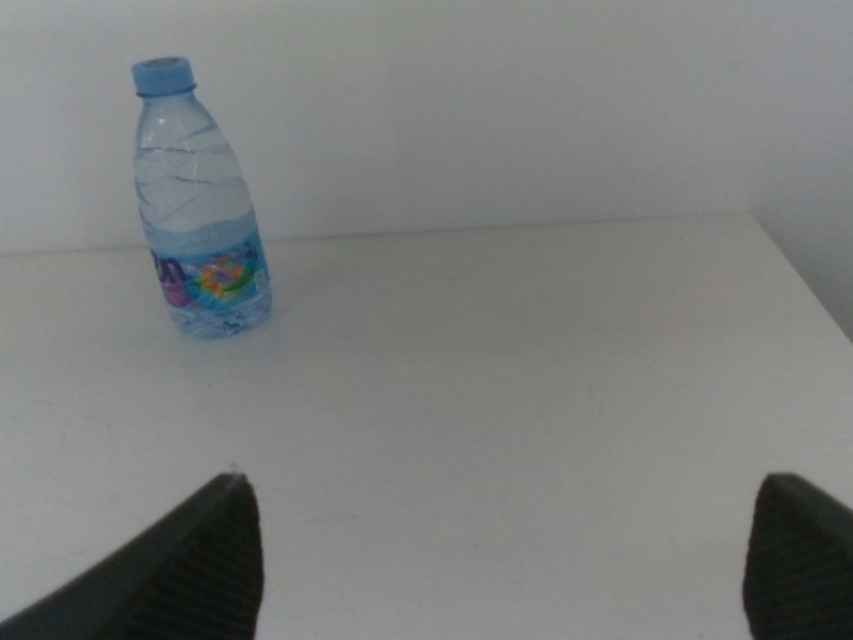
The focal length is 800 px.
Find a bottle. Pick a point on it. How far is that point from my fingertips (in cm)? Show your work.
Where the fingertips would meet: at (500, 540), depth ≈ 11.9 cm
Bottle: at (196, 207), depth ≈ 47.6 cm
Forward = object depth - fingertip depth = 47.6 - 11.9 = 35.7 cm
Right of the fingertips ≈ -15.8 cm
Down from the fingertips ≈ -10.1 cm
Distance = sqrt(forward^2 + right^2 + down^2) = sqrt(35.7^2 + (-15.8)^2 + (-10.1)^2) = 40.3 cm
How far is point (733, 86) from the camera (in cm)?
59.5
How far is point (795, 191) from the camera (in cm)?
63.8
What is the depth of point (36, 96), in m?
0.590
